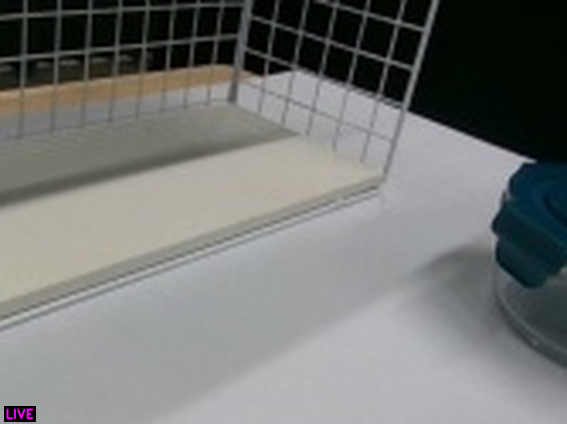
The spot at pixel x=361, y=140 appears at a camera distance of 63.4 cm.
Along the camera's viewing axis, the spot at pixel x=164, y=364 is 31.9 cm out.
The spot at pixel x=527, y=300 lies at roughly 39.8 cm from the camera.
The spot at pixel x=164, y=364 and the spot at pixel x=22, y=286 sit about 7.5 cm from each other.
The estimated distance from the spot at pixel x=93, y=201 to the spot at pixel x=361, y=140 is 28.3 cm.
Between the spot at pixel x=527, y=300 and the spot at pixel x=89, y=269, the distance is 22.4 cm.
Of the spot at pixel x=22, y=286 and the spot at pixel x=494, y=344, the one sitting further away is the spot at pixel x=494, y=344.
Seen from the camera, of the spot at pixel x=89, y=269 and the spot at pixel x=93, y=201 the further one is the spot at pixel x=93, y=201.
